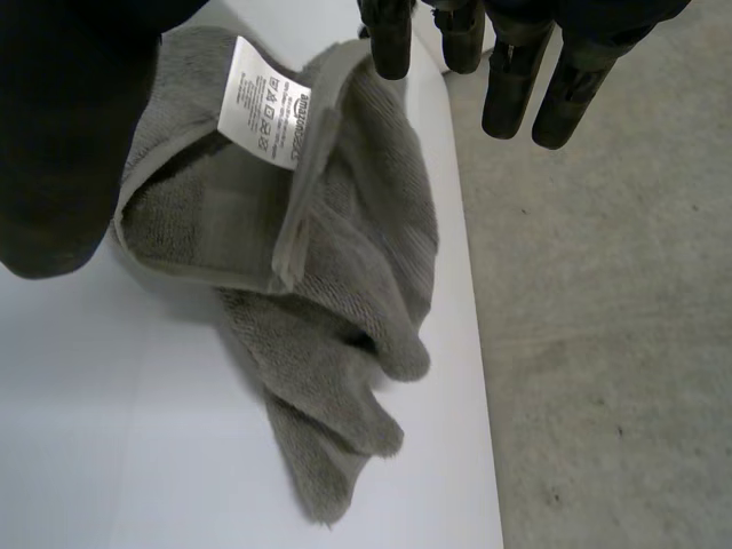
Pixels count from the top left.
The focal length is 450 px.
Q1. distance from camera to pixel <450, 353>, in m?
A1. 0.600m

Q2. Looking at this photo, is pixel <431, 98> or pixel <328, 471> farther from where the picture was taken?
A2. Pixel <431, 98>

Q3. Pixel <329, 247> and pixel <558, 376>: which is further from the camera?
A3. Pixel <558, 376>

Q4. What's the z-distance of pixel <596, 150> from the camera, in m?
A4. 0.699m

Q5. I want to know how far pixel <546, 164> is from the camera. Measure in m.
A5. 0.743m

Q6. Using depth, how far is pixel <450, 353> from pixel <329, 247>, in m?
A6. 0.360m

